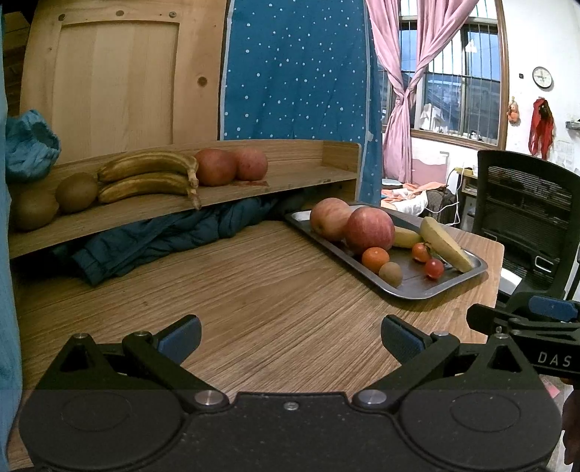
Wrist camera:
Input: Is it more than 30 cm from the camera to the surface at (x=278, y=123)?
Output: yes
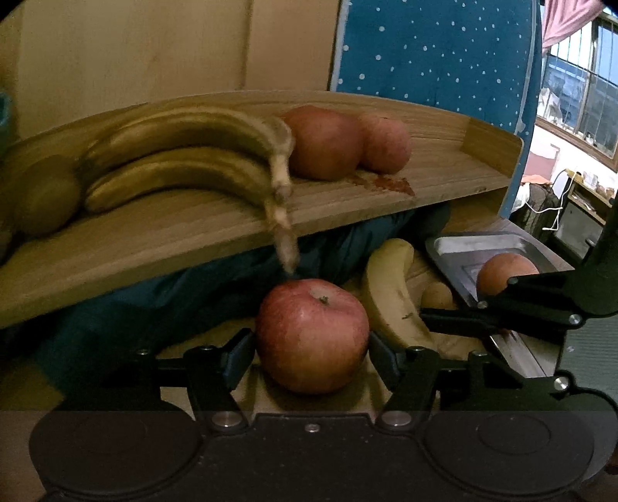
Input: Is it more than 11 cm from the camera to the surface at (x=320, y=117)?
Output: yes
